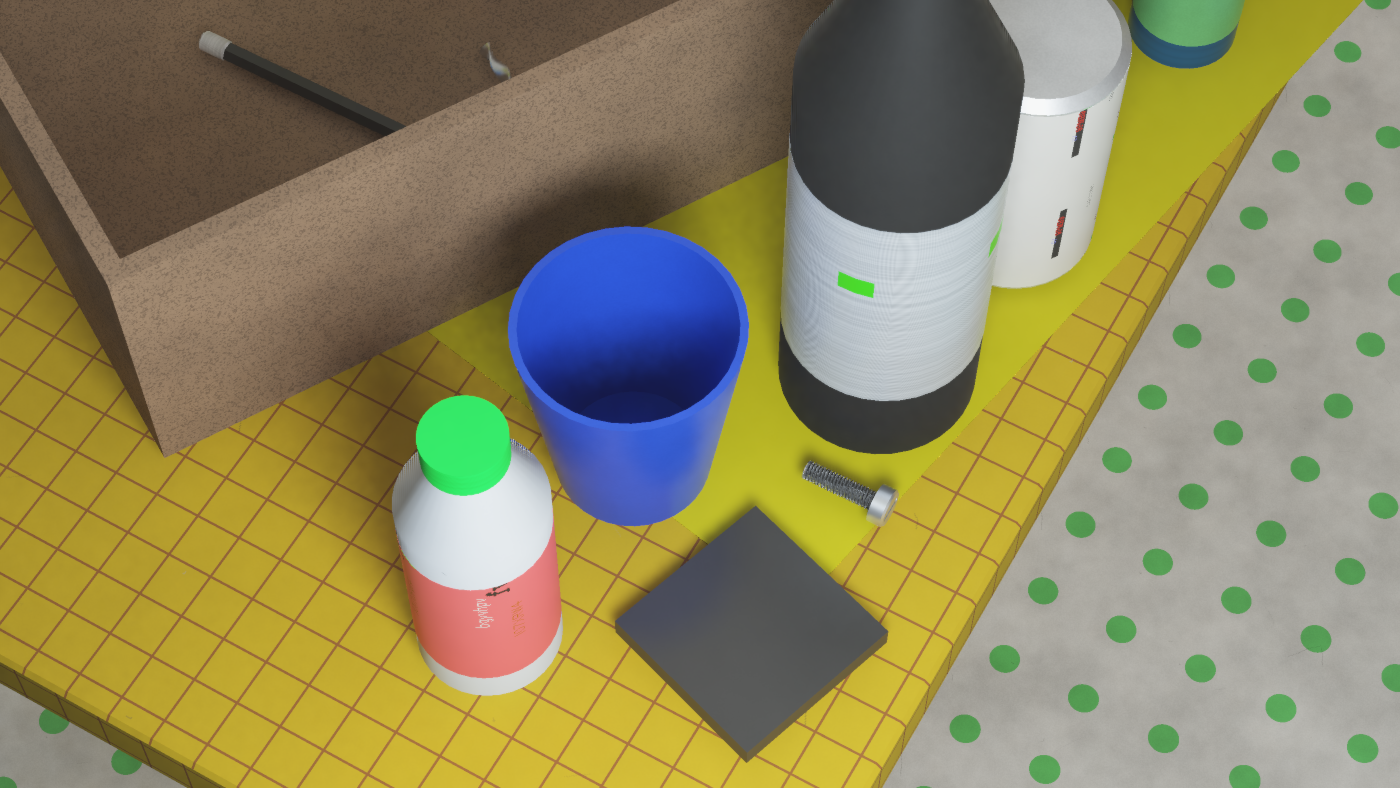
Question: Checking: how far is the bolt @ (855, 492) from my camera right now in inches?
Answer: In camera coordinates, the bolt @ (855, 492) has a depth of 41 inches.

Question: What's the distance from my viewpoint to the cup @ (629, 364) in inches?
Answer: The camera sees the cup @ (629, 364) at a depth of 42 inches.

Question: In three-dimensional space, how far apart are the cup @ (629, 364) and the bottle @ (478, 550) in inches?
Answer: As the crow flies, the cup @ (629, 364) to the bottle @ (478, 550) is 6 inches.

Question: Need the farther of the pencil @ (297, 84) and the bottle @ (478, 550) from the camera.
Answer: Between the pencil @ (297, 84) and the bottle @ (478, 550), the object deeper in the scene is the pencil.

Question: Identify the one closer to the camera: point (882, 117) or point (213, 554).
Answer: Weighing point (882, 117) against point (213, 554) for camera distance, the nearer is point (882, 117).

Question: what is distance of point (1305, 585) to the camera
Measure in inches.
Answer: From the viewpoint of this photo, point (1305, 585) is 73 inches away.

Question: Less than 30 inches between the lens and point (227, 5)? Write 1 for yes and 0 for no.
Answer: 0

